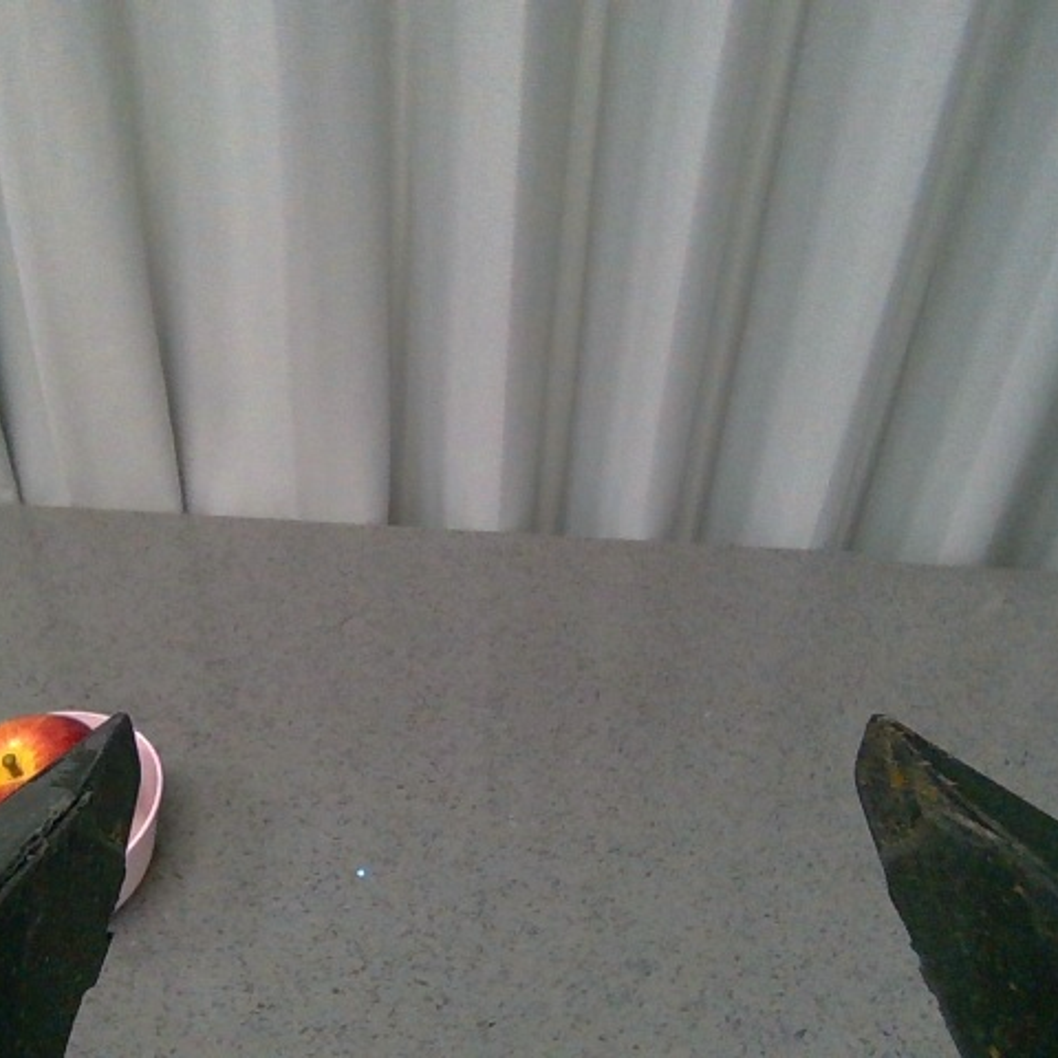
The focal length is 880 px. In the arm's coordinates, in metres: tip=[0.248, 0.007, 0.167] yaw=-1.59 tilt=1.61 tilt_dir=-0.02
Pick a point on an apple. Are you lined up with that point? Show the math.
Apple: at (14, 750)
Spot straight below the gripper: below the image
Error right in the image ≈ -0.191 m
Error up in the image ≈ 0.229 m
Image right, in the arm's axes = (cos(yaw), sin(yaw)) = (cos(-1.59), sin(-1.59)) = (-0.019, -1.000)
Image up, in the arm's axes = (-sin(yaw), cos(yaw)) = (1.000, -0.019)
Move = error right × image right + error up × image up = -0.191 × (-0.019, -1.000) + 0.229 × (1.000, -0.019) = (0.233, 0.187) m
Target = tip + move = (0.248, 0.007) + (0.233, 0.187) = (0.481, 0.194) m
Distance to move = √(0.233² + 0.187²) = 0.299 m
Lined up (within 0.02 m)? 0.299 ≥ 0.02, so no
